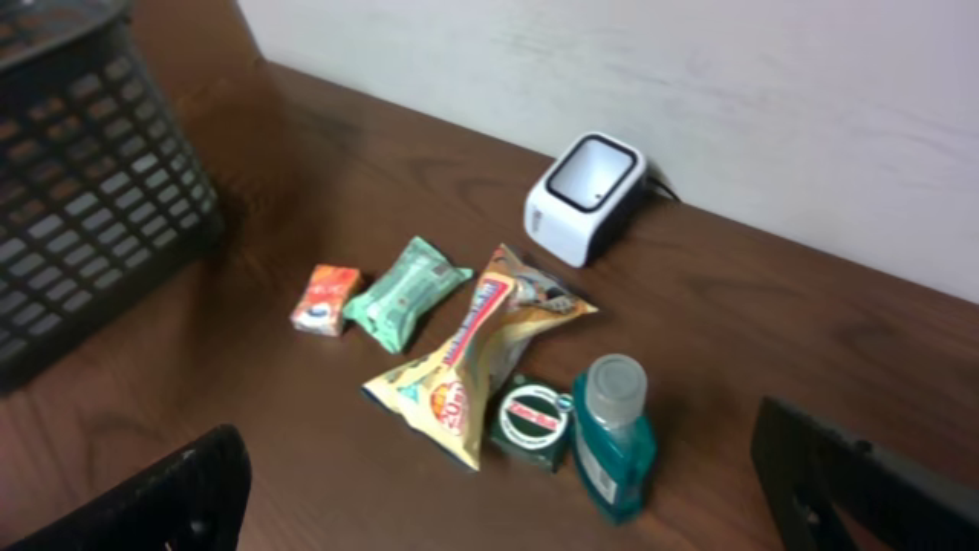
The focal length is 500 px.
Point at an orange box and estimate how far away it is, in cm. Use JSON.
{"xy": [334, 282], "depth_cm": 52.9}
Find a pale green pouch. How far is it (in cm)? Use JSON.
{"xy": [422, 277], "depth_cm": 51.3}
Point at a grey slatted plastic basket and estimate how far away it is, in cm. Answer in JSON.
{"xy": [110, 219], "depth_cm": 51.9}
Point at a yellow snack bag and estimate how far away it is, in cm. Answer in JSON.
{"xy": [436, 389], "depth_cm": 38.6}
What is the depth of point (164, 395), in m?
0.50
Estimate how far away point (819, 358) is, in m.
0.44
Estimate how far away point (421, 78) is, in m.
0.71
